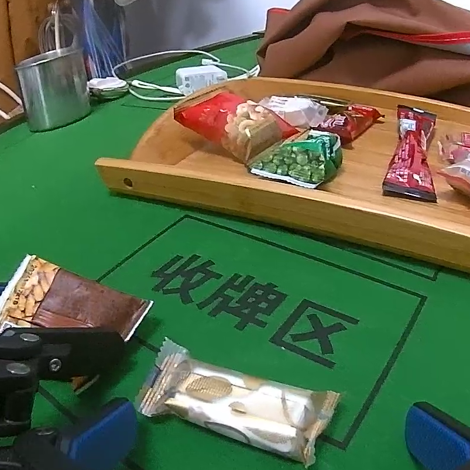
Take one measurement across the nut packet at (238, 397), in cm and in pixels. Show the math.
Physical size ≈ 2.4 cm
Endpoints: (226, 436), (246, 374)
Apparent size = sqrt((246 - 226)^2 + (436 - 374)^2) = 65 px
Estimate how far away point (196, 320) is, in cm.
20.4
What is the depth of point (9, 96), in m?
0.85
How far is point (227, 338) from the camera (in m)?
0.20
